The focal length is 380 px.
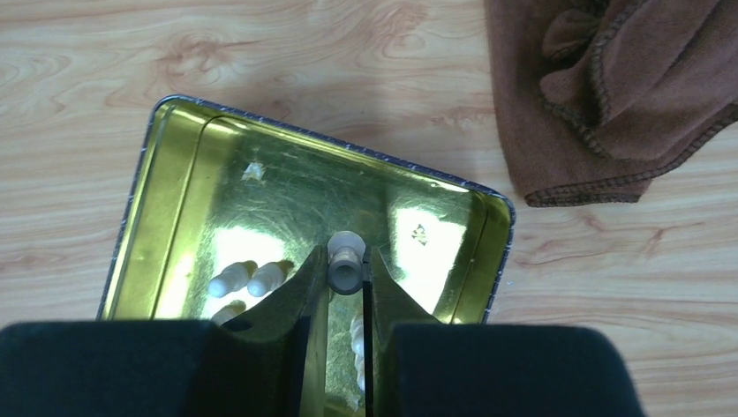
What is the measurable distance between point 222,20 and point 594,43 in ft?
0.625

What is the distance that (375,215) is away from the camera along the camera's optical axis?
0.216 meters

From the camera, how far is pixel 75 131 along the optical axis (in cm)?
22.2

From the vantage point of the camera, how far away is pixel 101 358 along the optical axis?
0.103 feet

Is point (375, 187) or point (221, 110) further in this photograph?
point (375, 187)

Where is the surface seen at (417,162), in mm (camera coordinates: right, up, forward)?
(27, 26, 217)

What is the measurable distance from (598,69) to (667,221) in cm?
12.1

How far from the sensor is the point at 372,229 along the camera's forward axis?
0.710 feet

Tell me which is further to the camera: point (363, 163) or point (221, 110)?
point (363, 163)

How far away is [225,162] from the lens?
0.711 ft

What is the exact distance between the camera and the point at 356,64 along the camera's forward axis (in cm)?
21.5

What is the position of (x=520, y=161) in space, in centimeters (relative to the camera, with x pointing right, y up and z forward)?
(8.1, 2.5, 20.5)

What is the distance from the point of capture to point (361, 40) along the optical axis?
21.4 cm

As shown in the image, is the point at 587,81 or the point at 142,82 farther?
the point at 142,82

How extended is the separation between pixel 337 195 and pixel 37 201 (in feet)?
0.603

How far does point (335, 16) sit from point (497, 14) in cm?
9.0

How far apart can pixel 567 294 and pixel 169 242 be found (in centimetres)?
23.3

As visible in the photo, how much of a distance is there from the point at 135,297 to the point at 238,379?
0.187 meters

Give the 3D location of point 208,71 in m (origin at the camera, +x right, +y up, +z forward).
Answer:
(-0.093, 0.080, 0.217)

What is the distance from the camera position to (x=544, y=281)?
0.219 metres

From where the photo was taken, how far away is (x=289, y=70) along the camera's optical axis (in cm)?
21.6
